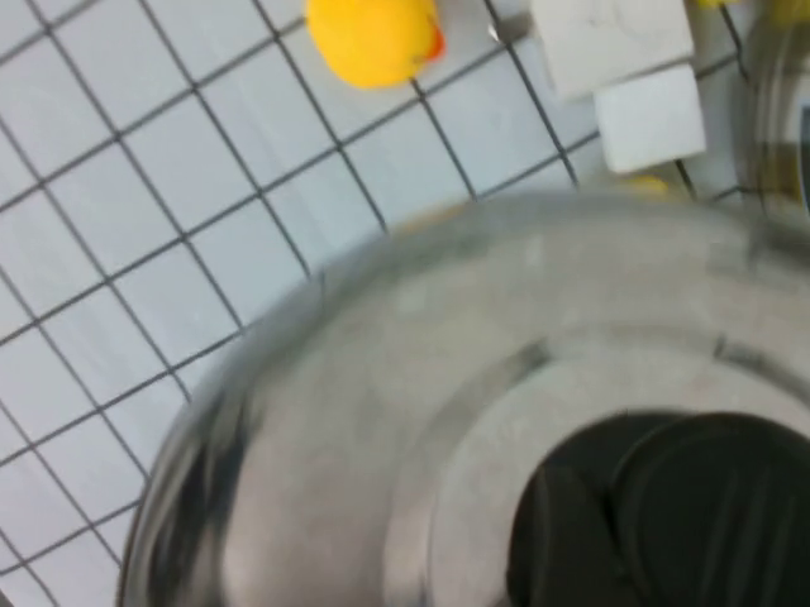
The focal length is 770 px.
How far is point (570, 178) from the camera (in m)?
0.329
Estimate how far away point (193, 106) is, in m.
0.330
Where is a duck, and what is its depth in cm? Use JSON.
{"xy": [370, 38], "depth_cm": 29.9}
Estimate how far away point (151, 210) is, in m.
0.345
